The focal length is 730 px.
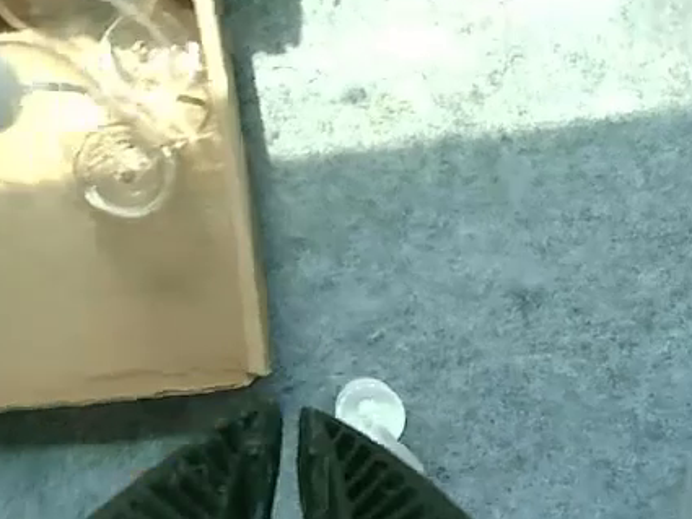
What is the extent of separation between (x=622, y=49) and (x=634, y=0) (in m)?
0.018

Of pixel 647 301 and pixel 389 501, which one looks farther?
pixel 647 301

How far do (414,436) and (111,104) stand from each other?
170 millimetres

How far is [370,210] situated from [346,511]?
7.22 inches

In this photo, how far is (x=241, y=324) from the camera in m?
0.276

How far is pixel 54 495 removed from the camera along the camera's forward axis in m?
0.276

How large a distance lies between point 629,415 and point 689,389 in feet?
0.078

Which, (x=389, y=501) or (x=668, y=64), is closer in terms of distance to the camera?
(x=389, y=501)

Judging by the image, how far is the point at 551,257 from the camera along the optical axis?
27.4 centimetres

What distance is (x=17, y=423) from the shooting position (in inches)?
10.94

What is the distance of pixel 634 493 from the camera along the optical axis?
270 millimetres

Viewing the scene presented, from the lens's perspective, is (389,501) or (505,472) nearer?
(389,501)

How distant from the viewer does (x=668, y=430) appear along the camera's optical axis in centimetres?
27.0

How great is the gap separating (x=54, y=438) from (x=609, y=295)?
0.709 feet

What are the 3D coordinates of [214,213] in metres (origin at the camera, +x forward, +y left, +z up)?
(0.279, 0.050, 0.017)

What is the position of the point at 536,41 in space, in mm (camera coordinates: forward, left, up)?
(279, -71, 81)

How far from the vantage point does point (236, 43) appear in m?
0.283

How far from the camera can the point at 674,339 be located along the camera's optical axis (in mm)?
272

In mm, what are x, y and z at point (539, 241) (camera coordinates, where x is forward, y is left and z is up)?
(275, -72, 7)

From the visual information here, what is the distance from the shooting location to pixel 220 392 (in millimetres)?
276

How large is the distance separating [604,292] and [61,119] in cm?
21.5
